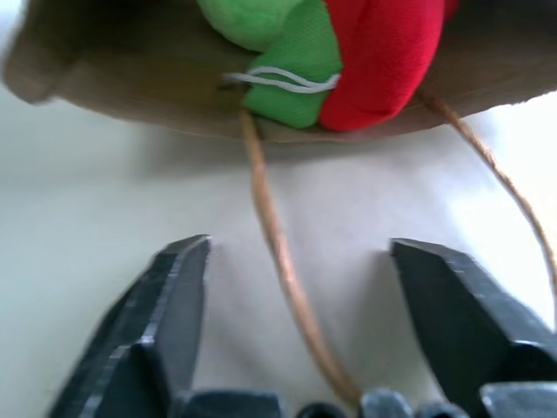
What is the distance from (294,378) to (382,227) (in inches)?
2.22

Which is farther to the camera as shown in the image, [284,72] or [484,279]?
[284,72]

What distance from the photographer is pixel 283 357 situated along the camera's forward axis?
0.09 m

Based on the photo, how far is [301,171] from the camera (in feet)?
0.39

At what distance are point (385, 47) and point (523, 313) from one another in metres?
0.07

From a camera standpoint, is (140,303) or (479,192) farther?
(479,192)

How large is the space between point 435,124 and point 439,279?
0.226 feet

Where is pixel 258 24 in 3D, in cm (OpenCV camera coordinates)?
(-0.5, -6.2, 11.5)

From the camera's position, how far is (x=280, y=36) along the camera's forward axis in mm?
112

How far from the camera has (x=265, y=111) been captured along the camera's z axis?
11.7 cm

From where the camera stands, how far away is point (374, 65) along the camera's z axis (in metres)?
0.09

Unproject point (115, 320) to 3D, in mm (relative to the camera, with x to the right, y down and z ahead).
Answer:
(-29, 21, 62)

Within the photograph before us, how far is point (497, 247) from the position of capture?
11.2cm

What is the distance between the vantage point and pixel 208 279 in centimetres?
10.2

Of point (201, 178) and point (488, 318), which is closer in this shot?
point (488, 318)

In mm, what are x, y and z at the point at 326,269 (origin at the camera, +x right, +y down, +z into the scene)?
(16, 19, 106)

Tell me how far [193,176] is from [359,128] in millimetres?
59

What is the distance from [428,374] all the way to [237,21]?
12.4 centimetres

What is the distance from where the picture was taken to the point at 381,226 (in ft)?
0.38

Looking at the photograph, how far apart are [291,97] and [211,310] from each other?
0.07 metres

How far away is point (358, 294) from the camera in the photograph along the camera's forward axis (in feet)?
0.34
